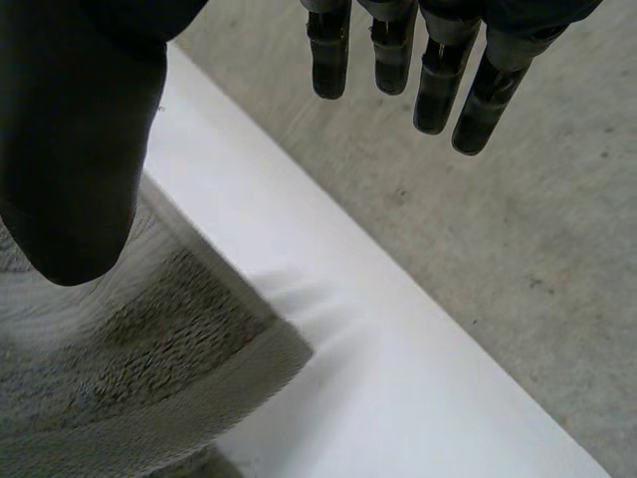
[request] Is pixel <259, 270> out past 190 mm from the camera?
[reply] Yes.
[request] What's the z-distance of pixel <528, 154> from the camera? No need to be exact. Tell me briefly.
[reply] Maybe 477 mm.
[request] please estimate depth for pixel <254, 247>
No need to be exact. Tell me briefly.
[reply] The camera is 317 mm from pixel <254, 247>.
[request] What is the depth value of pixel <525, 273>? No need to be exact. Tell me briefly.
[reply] The depth is 485 mm.
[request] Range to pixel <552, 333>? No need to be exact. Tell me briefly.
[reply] About 474 mm.
